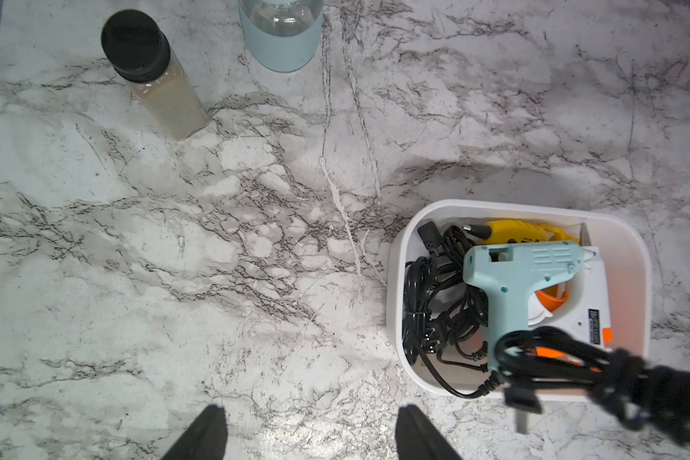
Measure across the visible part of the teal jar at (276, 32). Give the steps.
Actual span: about 7.4 cm
Edge pixels: (243, 32), (321, 32)
Apparent span = 321 - 243 = 78 px
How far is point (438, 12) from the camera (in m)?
0.326
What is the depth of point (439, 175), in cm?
32.2
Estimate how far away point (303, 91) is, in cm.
31.4
